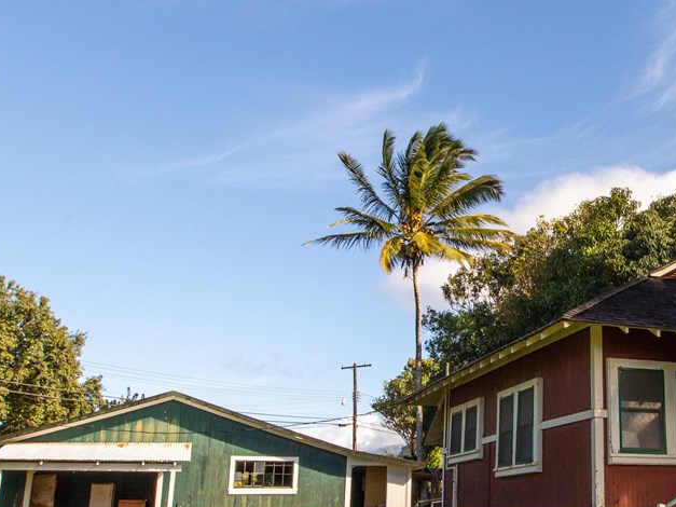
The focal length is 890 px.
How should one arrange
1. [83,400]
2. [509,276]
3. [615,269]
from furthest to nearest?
1. [83,400]
2. [509,276]
3. [615,269]

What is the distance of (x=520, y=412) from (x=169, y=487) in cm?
1578

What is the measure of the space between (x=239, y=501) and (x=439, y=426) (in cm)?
798

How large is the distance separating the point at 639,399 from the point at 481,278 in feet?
83.9

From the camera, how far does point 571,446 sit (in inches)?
536

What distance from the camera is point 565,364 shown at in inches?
562

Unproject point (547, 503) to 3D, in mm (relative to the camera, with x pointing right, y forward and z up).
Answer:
(3471, 14214, -4147)

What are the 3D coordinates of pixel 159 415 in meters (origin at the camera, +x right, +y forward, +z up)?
(-5.63, 29.70, -5.30)

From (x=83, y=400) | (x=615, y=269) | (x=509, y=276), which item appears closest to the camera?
(x=615, y=269)

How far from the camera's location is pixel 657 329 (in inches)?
489

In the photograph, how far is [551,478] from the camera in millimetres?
14193

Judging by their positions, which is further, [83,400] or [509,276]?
[83,400]

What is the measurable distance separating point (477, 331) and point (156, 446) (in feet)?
41.5

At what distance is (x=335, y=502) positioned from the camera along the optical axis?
2999 cm

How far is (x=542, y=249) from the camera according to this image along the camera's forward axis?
34.8 m

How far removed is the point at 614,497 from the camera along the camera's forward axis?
1246cm

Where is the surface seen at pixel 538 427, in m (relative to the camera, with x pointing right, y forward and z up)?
(3.48, 14.95, -3.02)

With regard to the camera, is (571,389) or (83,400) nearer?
(571,389)

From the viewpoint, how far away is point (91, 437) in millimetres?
29532

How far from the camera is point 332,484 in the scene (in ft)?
98.8

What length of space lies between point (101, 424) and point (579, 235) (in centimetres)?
1671

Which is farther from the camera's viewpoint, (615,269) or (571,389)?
(615,269)

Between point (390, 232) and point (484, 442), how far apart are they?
15978 mm
